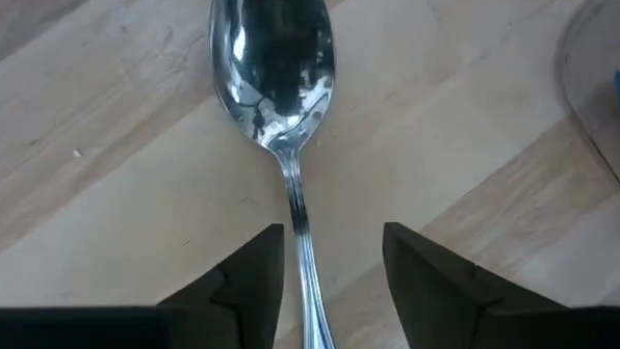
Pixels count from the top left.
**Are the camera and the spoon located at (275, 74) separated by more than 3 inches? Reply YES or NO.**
YES

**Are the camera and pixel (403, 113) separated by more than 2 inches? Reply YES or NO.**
YES

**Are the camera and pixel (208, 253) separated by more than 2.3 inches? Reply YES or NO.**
YES

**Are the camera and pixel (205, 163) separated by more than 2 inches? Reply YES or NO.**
YES

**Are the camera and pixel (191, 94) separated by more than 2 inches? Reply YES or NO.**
YES

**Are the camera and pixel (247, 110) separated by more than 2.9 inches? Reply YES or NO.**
YES

